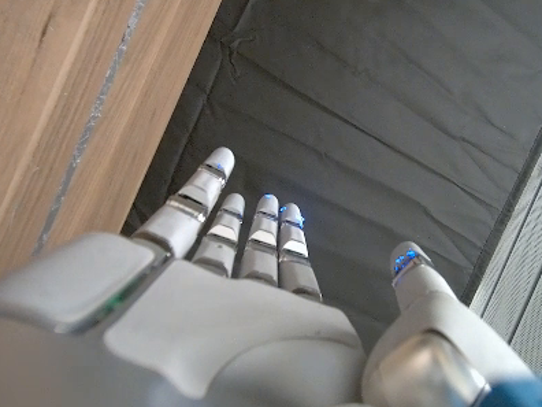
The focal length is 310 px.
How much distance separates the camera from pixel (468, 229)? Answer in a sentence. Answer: From the viewpoint of this photo, pixel (468, 229) is 711 mm away.
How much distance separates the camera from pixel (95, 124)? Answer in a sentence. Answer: From the viewpoint of this photo, pixel (95, 124) is 446 mm away.
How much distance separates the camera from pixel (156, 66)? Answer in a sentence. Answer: From the viewpoint of this photo, pixel (156, 66) is 533 mm away.
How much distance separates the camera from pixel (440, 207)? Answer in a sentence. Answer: From the viewpoint of this photo, pixel (440, 207) is 707 mm away.
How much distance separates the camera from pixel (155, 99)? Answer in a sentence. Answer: From the viewpoint of this photo, pixel (155, 99) is 579 mm away.
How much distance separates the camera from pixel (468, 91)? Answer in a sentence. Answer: From the viewpoint of this photo, pixel (468, 91) is 687 mm away.
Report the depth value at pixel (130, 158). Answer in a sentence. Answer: Along the camera's viewing axis, pixel (130, 158) is 590 mm out.
